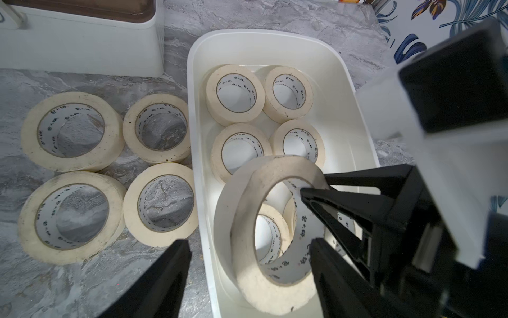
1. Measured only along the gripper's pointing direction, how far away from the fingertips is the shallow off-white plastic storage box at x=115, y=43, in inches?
8.9 in.
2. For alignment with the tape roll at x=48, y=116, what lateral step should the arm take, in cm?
Something like 29.6 cm to the left.
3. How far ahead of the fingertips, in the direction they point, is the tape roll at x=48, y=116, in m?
Roughly 0.190 m ahead of the tips.
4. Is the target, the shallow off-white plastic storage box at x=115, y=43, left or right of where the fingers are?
For the shallow off-white plastic storage box at x=115, y=43, it's left.
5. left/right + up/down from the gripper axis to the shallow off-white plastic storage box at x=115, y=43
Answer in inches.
Aligning the claw with the shallow off-white plastic storage box at x=115, y=43 in the tool frame takes 7.5 in to the left and 3.9 in up.
